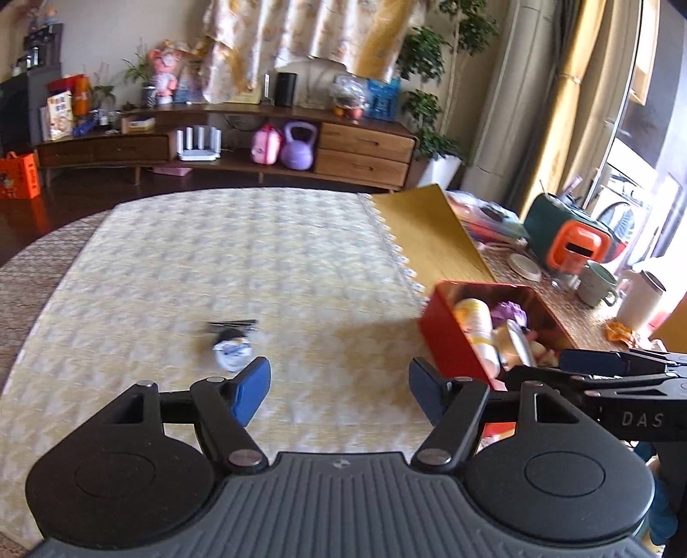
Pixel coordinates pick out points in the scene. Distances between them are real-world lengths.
The Euclidean distance from the spot at pixel <534, 186> to the spot at pixel <436, 273> measures 134.8 centimetres.
From the viewpoint of this photo, the spot at pixel <245, 253> is 46.0 centimetres away.
From where the picture was taken, the spot at pixel <421, 157> is about 164.2 centimetres away.
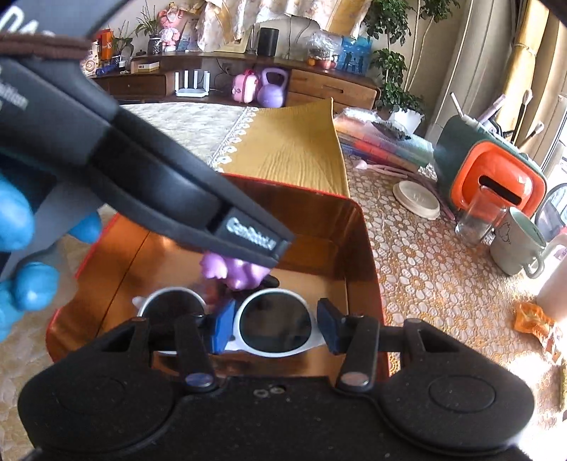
The Euclidean distance from the spot at pixel <128, 65> to the spot at pixel <227, 74> measures 78.7 centimetres.
From the viewpoint of this photo, the spot at pixel <417, 103> is 125.5 centimetres away.
From where the picture was taken, the spot at pixel <227, 74> is about 162.3 centimetres away.
